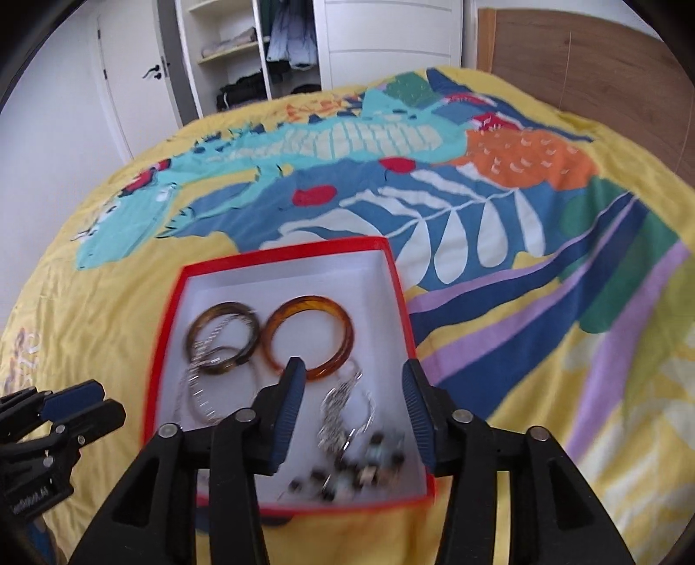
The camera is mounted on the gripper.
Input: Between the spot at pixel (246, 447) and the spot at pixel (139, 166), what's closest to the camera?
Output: the spot at pixel (246, 447)
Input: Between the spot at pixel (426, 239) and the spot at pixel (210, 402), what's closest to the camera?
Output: the spot at pixel (210, 402)
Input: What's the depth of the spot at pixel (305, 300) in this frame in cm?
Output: 23.2 cm
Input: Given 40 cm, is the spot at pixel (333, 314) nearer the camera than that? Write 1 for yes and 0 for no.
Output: 1
